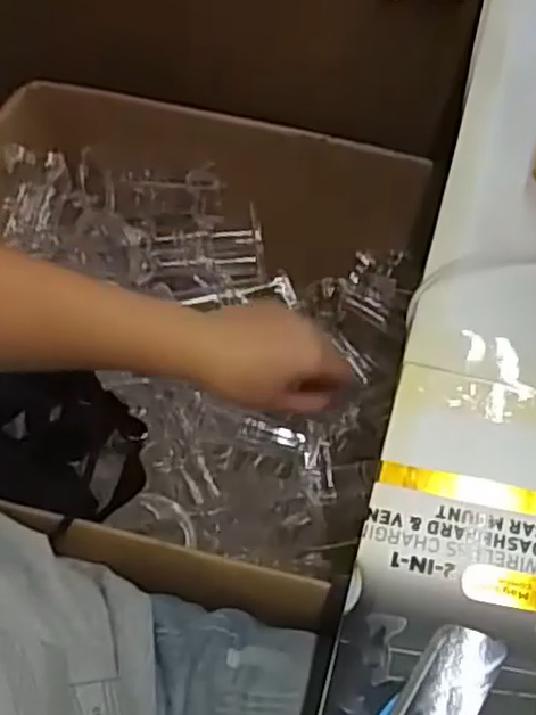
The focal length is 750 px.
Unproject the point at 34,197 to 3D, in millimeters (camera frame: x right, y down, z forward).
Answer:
(-212, -142, 790)

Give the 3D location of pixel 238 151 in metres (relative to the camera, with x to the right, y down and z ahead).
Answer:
(-0.021, -0.185, 0.760)

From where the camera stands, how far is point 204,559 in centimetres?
49.2

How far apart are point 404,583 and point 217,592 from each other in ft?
0.599

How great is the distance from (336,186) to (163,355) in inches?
12.76

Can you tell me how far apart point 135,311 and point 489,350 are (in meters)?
0.222

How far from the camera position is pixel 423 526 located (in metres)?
0.361

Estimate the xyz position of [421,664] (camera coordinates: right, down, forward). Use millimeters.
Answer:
(71, 141, 323)

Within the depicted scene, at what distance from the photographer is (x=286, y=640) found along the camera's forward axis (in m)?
0.459

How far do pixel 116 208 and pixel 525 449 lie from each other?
0.527 meters

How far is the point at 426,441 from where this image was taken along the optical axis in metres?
0.389

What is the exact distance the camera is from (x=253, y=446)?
0.780 metres

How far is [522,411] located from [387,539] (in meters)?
0.106

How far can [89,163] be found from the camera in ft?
2.635

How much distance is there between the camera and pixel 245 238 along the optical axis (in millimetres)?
784

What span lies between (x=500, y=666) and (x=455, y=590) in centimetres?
4.1

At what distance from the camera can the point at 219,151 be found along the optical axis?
30.29 inches

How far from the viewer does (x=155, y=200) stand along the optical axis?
2.582ft
